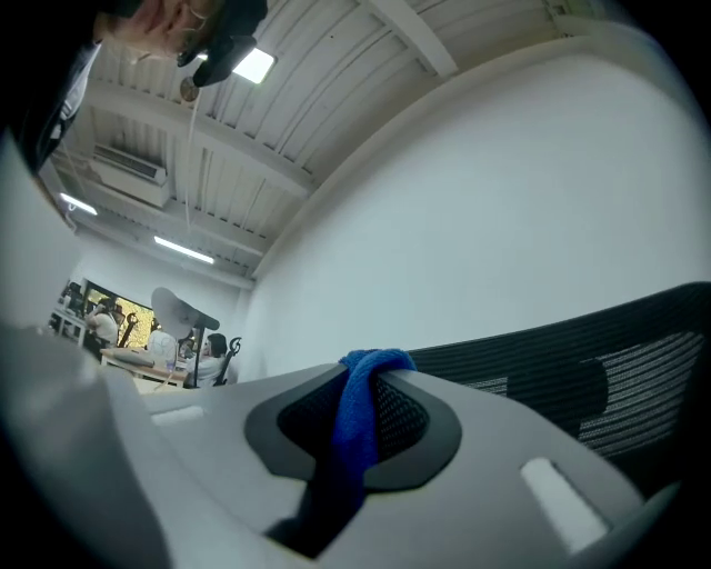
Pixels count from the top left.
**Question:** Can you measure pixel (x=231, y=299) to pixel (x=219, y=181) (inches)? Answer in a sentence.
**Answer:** Going straight from pixel (x=231, y=299) to pixel (x=219, y=181) covers 99 in.

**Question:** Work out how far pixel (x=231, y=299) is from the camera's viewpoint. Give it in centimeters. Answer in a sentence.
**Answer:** In this image, the depth of pixel (x=231, y=299) is roughly 321 cm.

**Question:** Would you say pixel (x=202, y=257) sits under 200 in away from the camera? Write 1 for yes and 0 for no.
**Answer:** 1

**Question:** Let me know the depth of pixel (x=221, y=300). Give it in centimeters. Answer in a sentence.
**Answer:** The distance between the lens and pixel (x=221, y=300) is 306 cm.

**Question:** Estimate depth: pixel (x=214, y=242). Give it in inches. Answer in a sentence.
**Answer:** From the viewpoint of this photo, pixel (x=214, y=242) is 107 in away.

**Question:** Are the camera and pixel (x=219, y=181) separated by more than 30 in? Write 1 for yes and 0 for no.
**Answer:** 1

